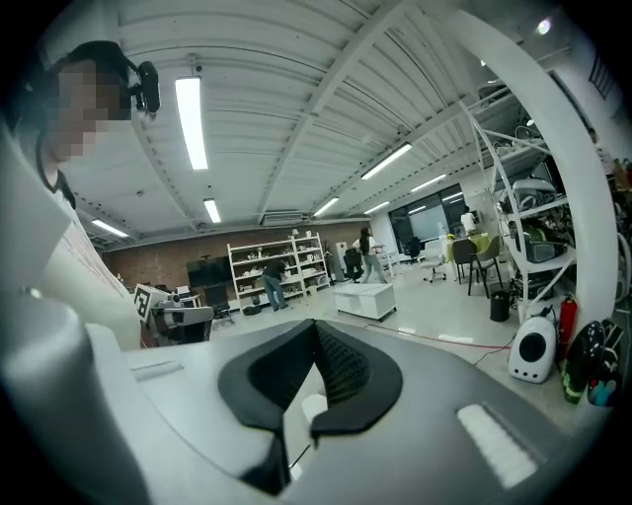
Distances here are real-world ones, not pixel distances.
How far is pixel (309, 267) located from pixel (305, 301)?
about 1.43 m
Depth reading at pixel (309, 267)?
about 5.23 m
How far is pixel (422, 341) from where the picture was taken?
about 1.17 m
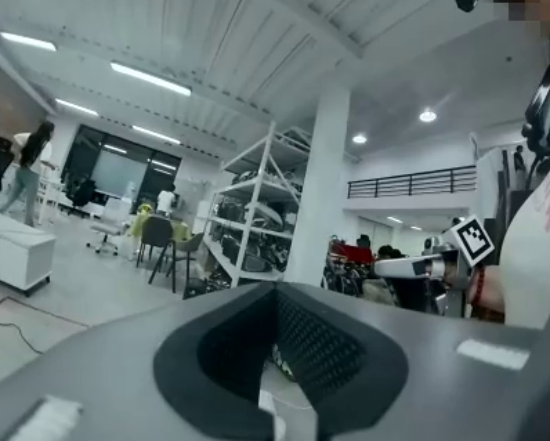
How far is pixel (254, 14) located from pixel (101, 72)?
about 3.29 m
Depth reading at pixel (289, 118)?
about 2.81 m
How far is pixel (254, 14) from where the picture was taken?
about 1.39 m
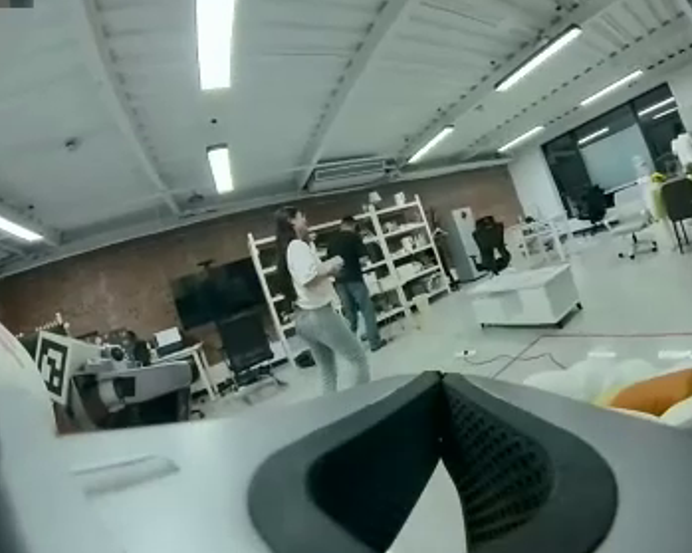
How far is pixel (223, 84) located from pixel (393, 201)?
about 3.94 m
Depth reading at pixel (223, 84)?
about 1.82 m
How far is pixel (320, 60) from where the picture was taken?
about 2.36 m
